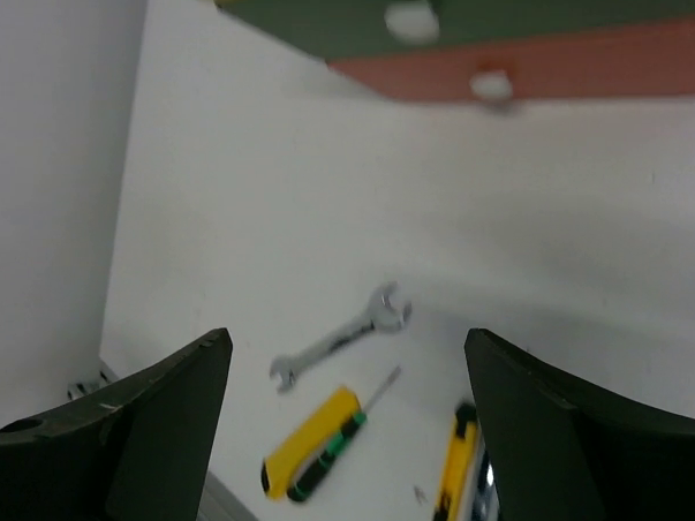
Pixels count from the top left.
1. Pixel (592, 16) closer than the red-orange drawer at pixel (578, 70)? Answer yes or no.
yes
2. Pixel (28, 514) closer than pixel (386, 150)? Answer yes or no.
yes
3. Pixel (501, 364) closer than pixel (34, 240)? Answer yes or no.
yes
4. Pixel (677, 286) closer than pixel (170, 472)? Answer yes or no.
no
